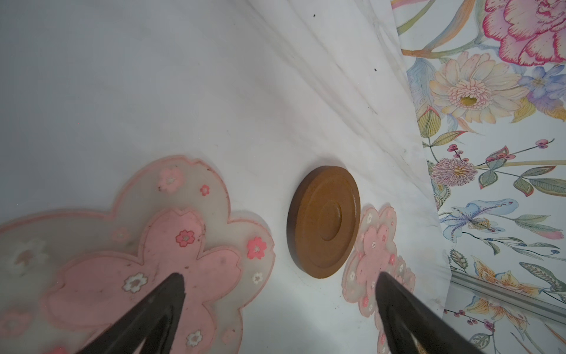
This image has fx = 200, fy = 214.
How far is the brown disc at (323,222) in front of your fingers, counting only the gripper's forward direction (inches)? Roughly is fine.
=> 4 inches
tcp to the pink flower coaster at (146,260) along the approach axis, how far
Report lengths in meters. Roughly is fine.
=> 0.02 meters
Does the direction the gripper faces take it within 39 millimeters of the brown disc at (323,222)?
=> No
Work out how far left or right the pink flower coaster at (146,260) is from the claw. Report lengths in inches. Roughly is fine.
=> 3 inches left
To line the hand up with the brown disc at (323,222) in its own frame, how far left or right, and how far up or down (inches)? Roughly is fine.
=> 2 inches right, 2 inches down
